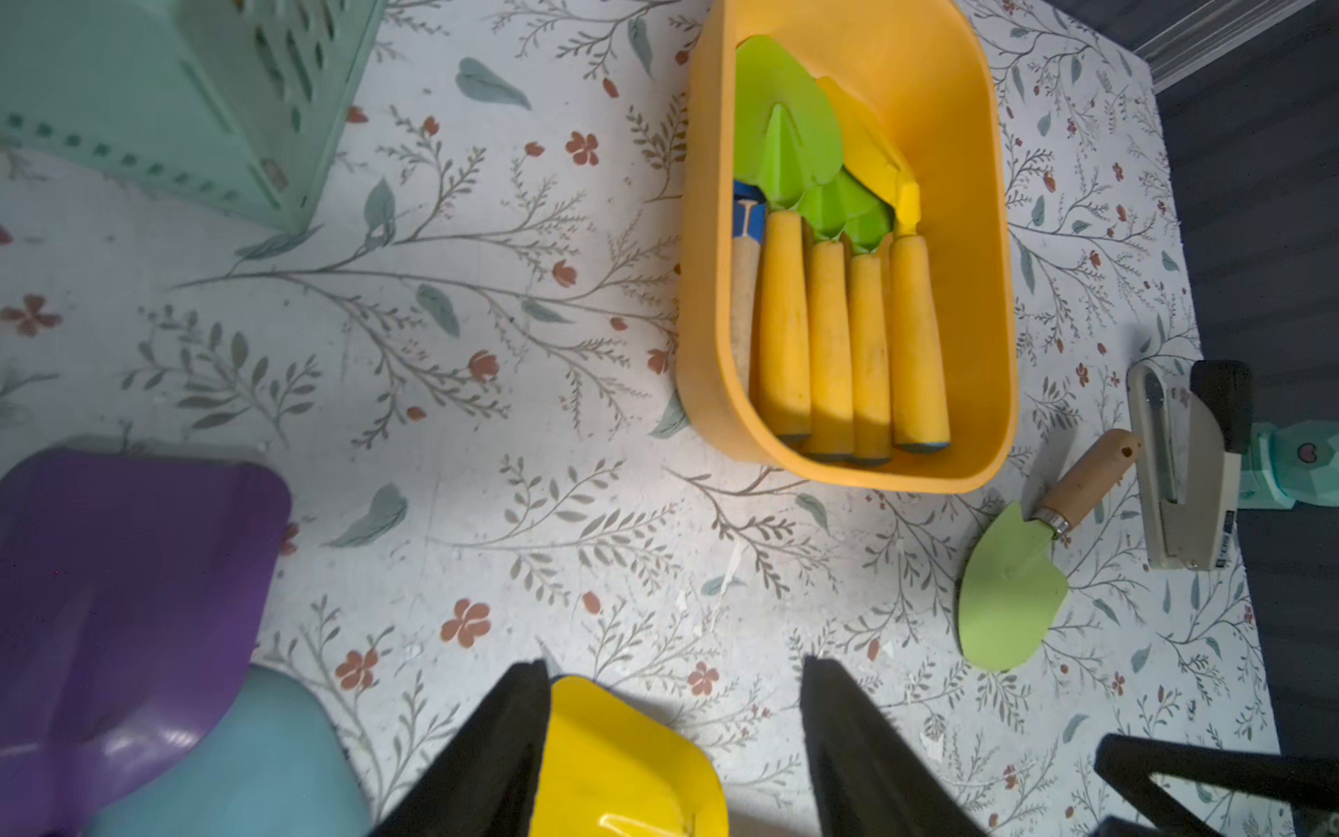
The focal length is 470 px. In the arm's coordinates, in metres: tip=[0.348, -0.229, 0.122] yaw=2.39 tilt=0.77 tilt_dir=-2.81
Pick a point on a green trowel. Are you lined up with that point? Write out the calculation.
Green trowel: at (1011, 597)
Where the gripper would land, going straight down: (560, 601)
Gap right in the picture ≈ 0.270 m
Gap up in the picture ≈ -0.015 m
Picture right, in the arm's axes = (cos(yaw), sin(yaw)) = (cos(2.39), sin(2.39)) = (-0.731, 0.683)
Picture up, in the arm's axes = (-sin(yaw), cos(yaw)) = (-0.683, -0.731)
Move = gap right × picture right + gap up × picture up = 0.270 × (-0.731, 0.683) + (-0.015) × (-0.683, -0.731) = (-0.187, 0.195) m
New position = tip + move = (0.348, -0.229) + (-0.187, 0.195) = (0.161, -0.034) m
Distance to move = √((-0.187)² + 0.195²) = 0.270 m
Lined up (within 0.02 m)? 0.270 ≥ 0.02, so no
